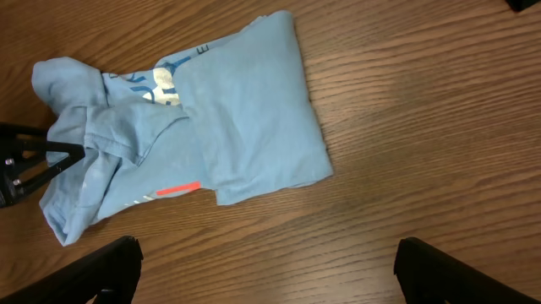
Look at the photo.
> Is it the spot at x=308, y=248 or the spot at x=117, y=49 that's closer to the camera?
The spot at x=308, y=248.
> How far away does the spot at x=56, y=277 sit from the point where this was shot in centimetres?
About 6.3cm.
> If I'm looking through this camera, how far away is the spot at x=466, y=209 in centimetres?
About 27.6cm.
